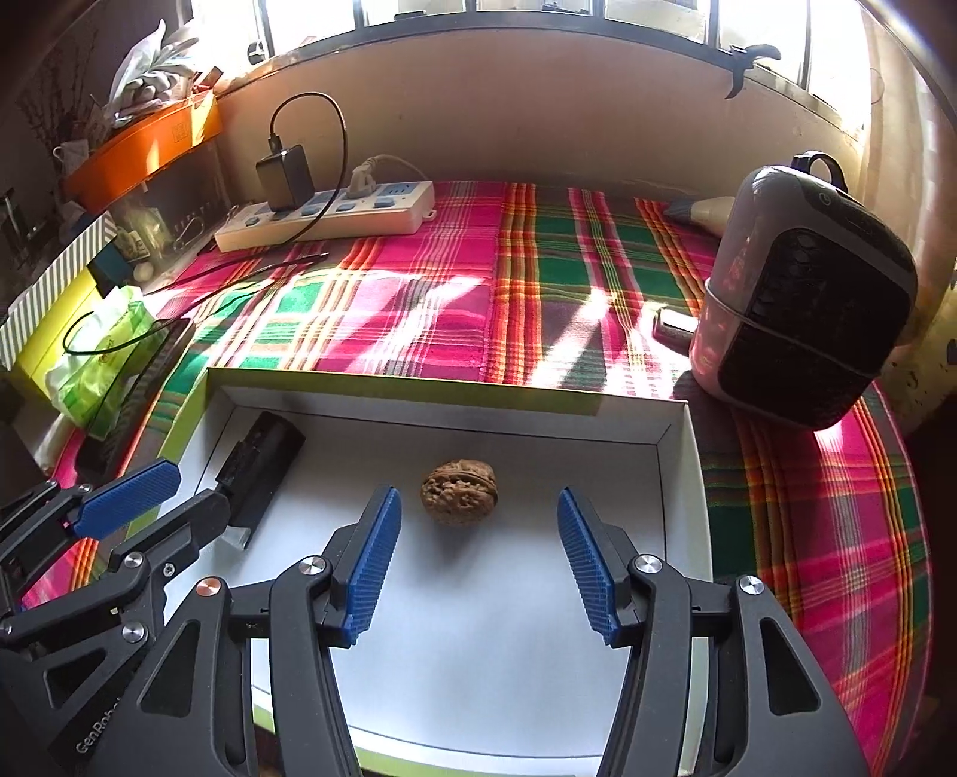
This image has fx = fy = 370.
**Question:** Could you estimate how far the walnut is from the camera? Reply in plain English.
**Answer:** The depth is 0.130 m.

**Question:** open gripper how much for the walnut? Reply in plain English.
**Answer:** Just about 0.029 m.

